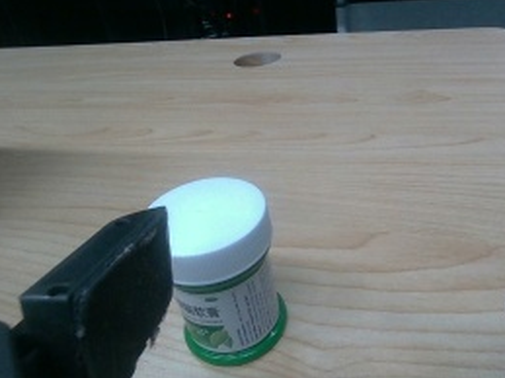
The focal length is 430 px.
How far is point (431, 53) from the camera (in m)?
0.392
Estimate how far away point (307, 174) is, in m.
0.246
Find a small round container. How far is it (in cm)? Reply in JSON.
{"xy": [233, 304], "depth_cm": 13.3}
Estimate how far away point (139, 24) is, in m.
1.687
